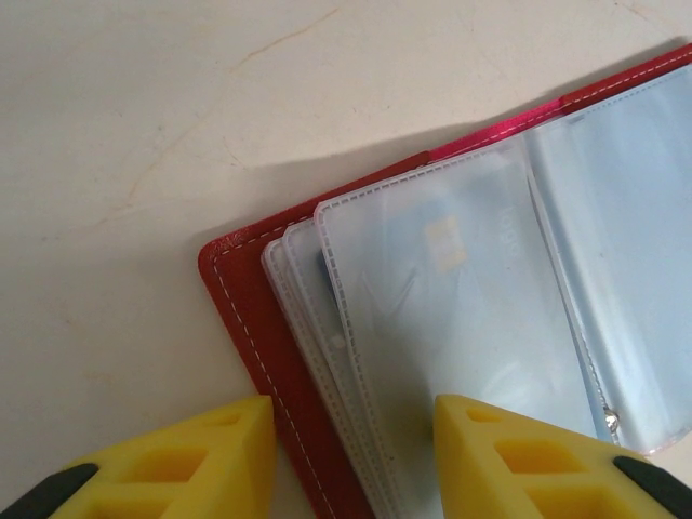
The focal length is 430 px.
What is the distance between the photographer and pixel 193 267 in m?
0.090

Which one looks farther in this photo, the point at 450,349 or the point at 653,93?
the point at 653,93

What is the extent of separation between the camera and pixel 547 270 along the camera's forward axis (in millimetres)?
108

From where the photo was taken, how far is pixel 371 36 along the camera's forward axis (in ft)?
0.329

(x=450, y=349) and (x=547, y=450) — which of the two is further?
(x=450, y=349)

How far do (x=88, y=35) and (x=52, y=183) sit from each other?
0.030 metres

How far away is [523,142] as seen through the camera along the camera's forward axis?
0.108 metres

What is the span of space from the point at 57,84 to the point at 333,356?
77 millimetres

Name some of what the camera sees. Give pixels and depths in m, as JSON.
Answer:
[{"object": "card holder", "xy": [243, 314], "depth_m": 0.091}]

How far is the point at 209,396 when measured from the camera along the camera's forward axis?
0.091m

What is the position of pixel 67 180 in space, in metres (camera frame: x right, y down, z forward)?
(-0.055, -0.015, 0.083)

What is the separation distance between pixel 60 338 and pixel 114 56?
0.057m

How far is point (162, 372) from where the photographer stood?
0.289 ft

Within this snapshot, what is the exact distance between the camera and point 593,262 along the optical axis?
4.47 inches

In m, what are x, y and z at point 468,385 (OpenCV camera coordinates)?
(0.028, 0.029, 0.098)

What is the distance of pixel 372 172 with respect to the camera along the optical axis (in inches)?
3.96
